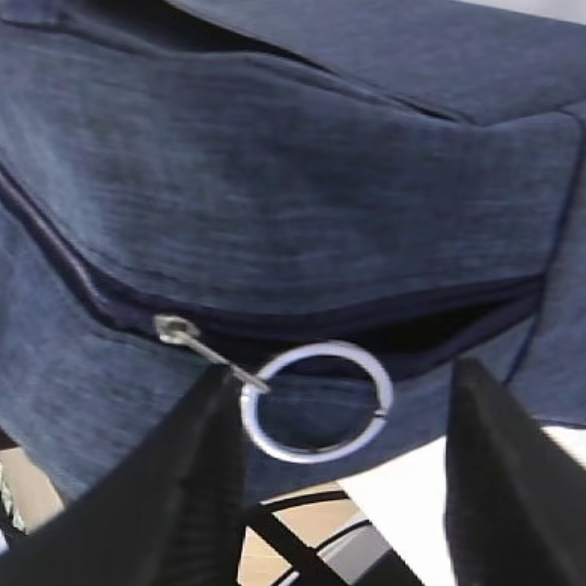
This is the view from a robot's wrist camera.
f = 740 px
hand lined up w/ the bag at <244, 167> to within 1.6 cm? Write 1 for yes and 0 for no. 0
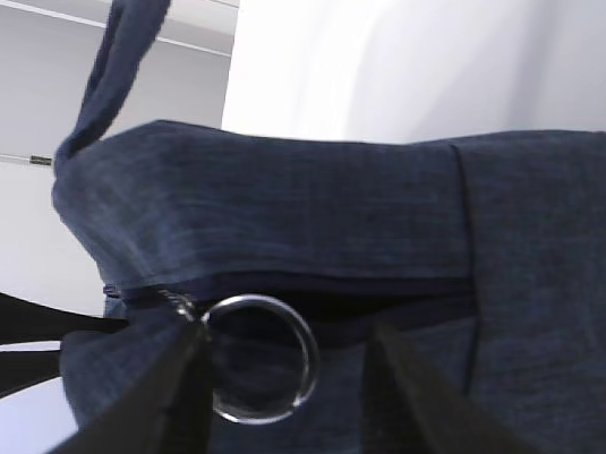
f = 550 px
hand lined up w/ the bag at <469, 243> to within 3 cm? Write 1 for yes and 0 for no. 0
